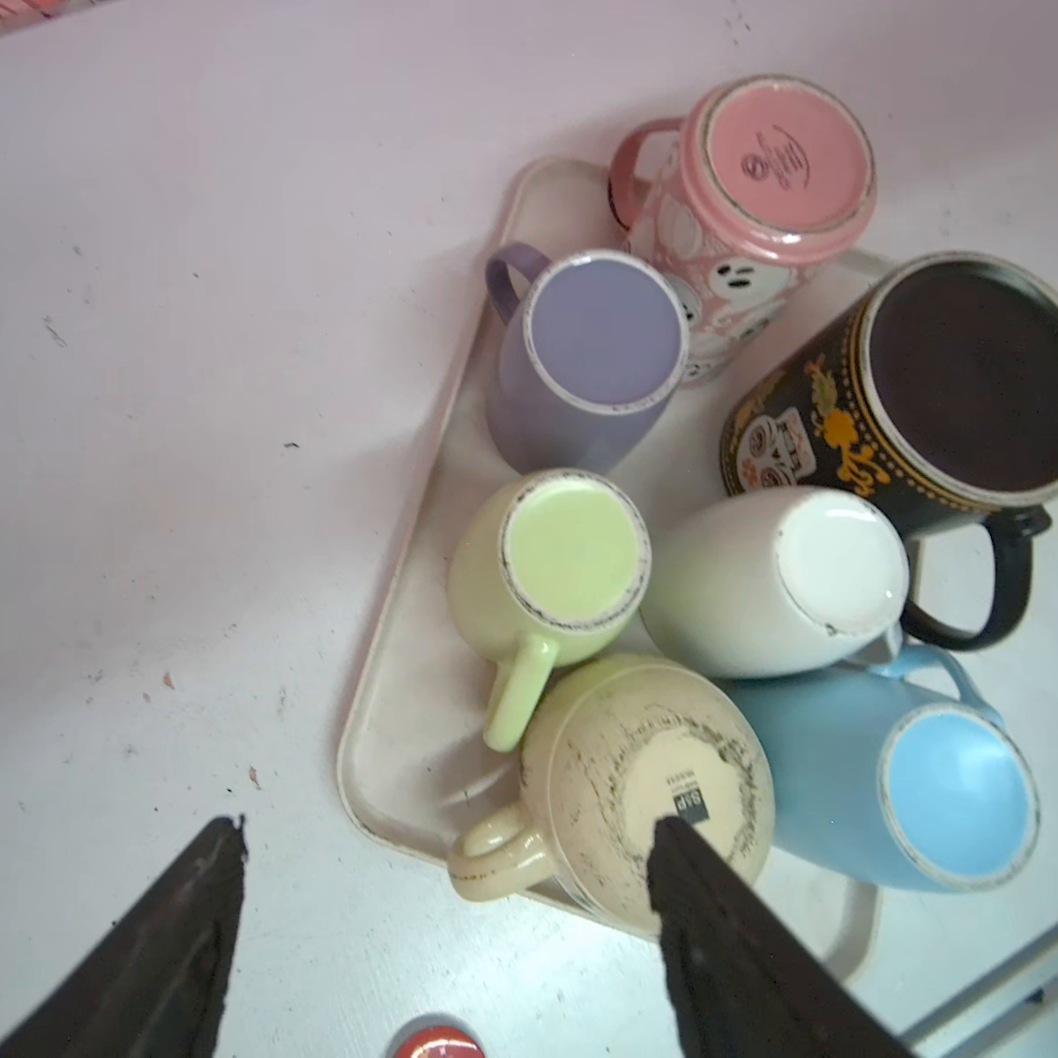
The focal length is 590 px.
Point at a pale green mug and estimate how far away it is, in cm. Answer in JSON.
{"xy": [549, 570], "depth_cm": 21.8}
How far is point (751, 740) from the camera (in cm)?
23.1
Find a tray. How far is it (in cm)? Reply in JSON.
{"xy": [420, 777], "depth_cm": 29.5}
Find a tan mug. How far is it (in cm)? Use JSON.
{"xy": [644, 747], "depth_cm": 21.8}
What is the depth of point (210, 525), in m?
0.320
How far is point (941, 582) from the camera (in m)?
0.332
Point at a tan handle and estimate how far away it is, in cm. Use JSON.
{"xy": [496, 861], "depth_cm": 23.2}
